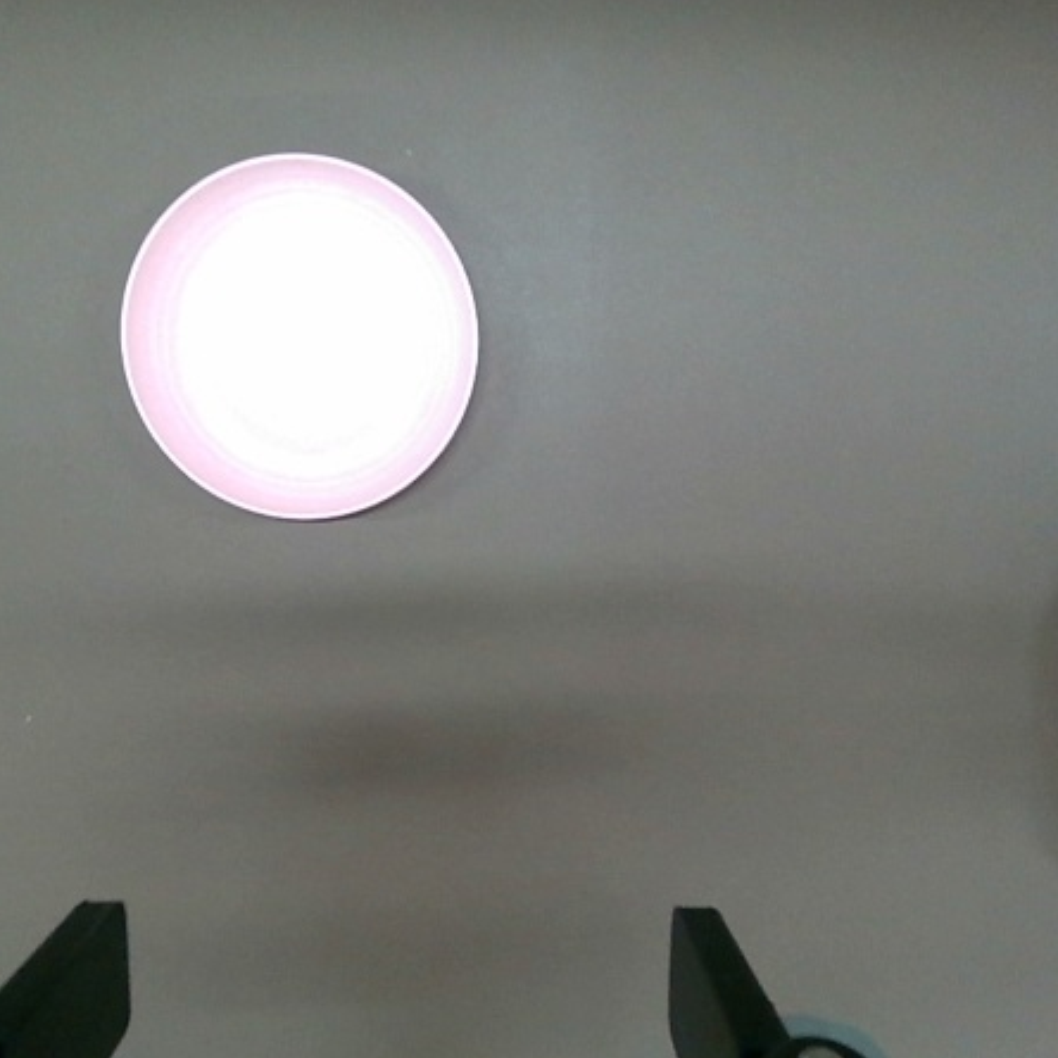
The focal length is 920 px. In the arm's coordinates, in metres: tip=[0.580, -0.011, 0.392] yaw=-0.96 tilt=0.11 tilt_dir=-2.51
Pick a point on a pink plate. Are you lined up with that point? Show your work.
Pink plate: at (300, 336)
Going straight down, the gripper lands at: (442, 552)
Error right in the image ≈ -0.077 m
Error up in the image ≈ 0.127 m
Image right, in the arm's axes = (cos(yaw), sin(yaw)) = (cos(-0.96), sin(-0.96)) = (0.574, -0.819)
Image up, in the arm's axes = (-sin(yaw), cos(yaw)) = (0.819, 0.574)
Move = error right · image right + error up · image up = -0.077 · (0.574, -0.819) + 0.127 · (0.819, 0.574) = (0.060, 0.136) m
Goal = tip + move = (0.580, -0.011) + (0.060, 0.136) = (0.640, 0.125) m
Length of the move = √(0.060² + 0.136²) = 0.149 m
Lined up (within 0.02 m)? 0.149 ≥ 0.02, so no
